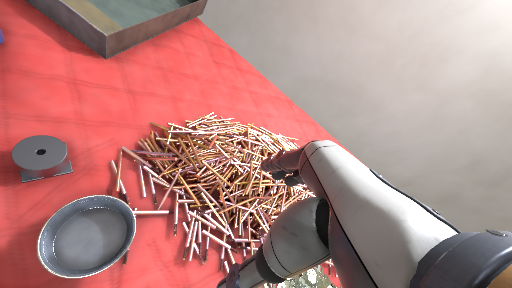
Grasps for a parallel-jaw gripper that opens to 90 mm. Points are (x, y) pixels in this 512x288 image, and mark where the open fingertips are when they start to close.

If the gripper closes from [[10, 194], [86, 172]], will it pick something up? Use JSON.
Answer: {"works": false, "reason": "slips"}

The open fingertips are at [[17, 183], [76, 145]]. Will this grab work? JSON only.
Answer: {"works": true}

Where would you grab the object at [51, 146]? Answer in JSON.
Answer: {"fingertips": [[6, 165], [77, 154]]}

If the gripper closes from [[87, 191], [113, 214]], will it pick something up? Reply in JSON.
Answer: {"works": false, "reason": "slips"}

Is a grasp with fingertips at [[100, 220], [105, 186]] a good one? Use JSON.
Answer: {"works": true}

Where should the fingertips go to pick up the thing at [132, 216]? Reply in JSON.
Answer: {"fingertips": [[66, 281], [100, 218]]}

